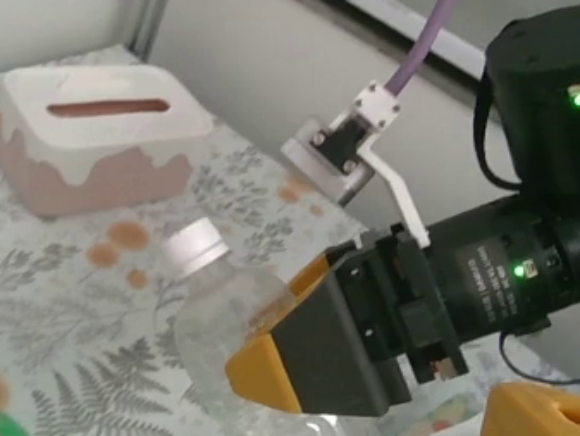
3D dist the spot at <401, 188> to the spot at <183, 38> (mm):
776
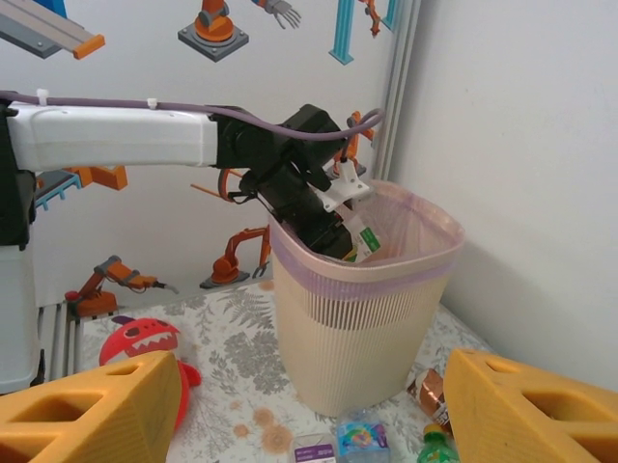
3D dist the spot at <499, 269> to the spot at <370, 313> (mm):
413
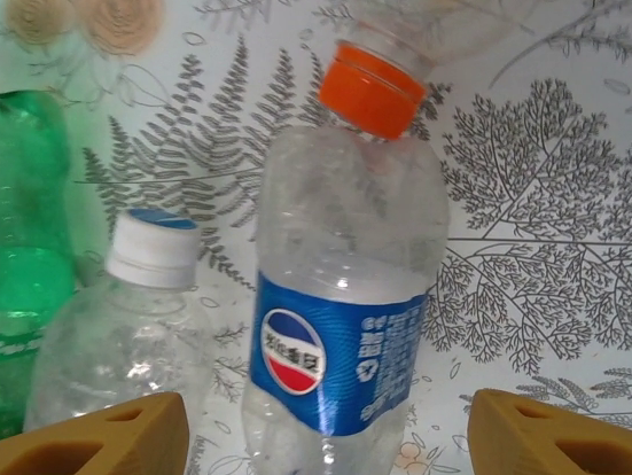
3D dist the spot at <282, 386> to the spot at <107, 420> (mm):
69
